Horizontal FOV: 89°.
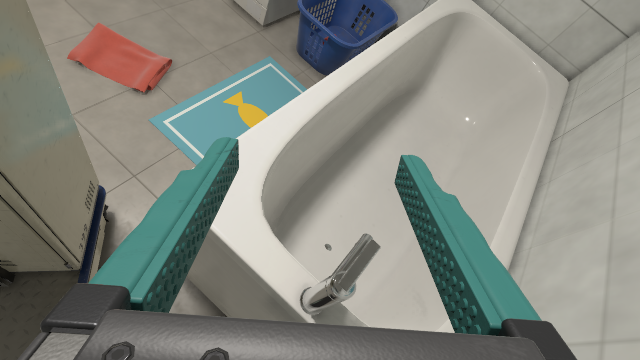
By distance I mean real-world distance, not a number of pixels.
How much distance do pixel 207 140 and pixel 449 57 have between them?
1.292m

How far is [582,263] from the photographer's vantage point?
2.196 ft

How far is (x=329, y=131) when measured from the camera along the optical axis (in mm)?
1188

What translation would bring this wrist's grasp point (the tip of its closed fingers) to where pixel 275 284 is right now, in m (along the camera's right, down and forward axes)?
(-0.084, 0.208, 0.455)

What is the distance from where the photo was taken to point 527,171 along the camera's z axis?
3.599 ft

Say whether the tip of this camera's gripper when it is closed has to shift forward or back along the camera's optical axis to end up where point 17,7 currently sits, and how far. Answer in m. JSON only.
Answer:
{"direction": "forward", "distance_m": 0.284}

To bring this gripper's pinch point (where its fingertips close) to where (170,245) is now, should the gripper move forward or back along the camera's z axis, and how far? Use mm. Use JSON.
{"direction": "back", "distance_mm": 77}

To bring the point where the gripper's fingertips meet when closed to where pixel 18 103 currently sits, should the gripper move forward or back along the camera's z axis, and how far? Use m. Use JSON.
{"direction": "forward", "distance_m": 0.306}

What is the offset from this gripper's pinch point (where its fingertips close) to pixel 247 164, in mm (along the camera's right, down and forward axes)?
(-160, -25, 557)

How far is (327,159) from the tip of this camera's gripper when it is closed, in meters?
1.184

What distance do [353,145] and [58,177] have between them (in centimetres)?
105.4

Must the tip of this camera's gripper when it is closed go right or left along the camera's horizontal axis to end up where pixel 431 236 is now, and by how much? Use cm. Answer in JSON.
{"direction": "right", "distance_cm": 4.1}

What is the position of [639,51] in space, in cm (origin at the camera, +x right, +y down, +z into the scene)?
(117.1, -47.1, 120.4)

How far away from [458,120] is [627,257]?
4.279ft

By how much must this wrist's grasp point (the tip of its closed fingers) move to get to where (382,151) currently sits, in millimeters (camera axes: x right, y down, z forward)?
(287, -121, 1336)

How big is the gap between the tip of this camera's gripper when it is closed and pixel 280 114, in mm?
685

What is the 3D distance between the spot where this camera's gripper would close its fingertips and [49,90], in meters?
0.635

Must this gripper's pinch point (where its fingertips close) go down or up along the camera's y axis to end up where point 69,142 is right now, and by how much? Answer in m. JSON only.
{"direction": "up", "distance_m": 0.068}

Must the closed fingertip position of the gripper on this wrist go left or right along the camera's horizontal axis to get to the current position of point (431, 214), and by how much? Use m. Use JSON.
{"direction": "right", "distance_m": 0.041}

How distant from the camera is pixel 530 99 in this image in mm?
1514
